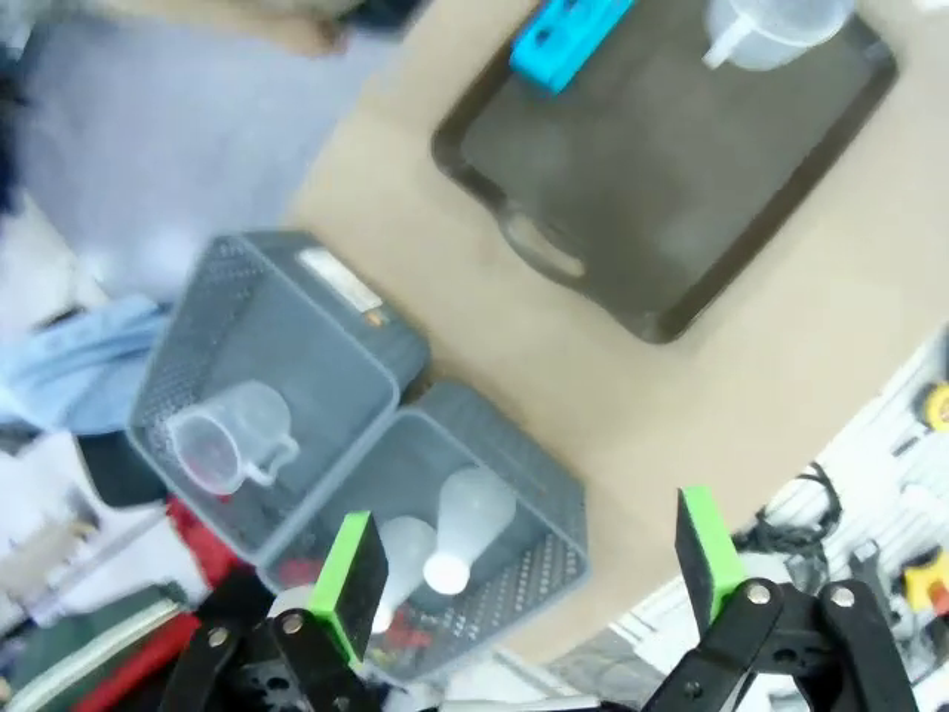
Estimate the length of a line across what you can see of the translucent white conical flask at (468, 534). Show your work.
Actual size ≈ 6.1 cm
Edges: (438, 513), (487, 548)
Size in the image = √((487 - 438)² + (548 - 513)²) = 60 px
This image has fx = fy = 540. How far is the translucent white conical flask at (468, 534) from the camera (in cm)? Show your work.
Distance = focal length · actual size / size in the image = 540 · 6.1 / 60 = 54.9 cm
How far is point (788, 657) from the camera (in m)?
0.080
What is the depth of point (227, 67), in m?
1.433
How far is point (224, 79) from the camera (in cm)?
144.7
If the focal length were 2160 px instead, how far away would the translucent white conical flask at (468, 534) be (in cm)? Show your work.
Distance = focal length · actual size / size in the image = 2160 · 6.1 / 60 = 219.6 cm
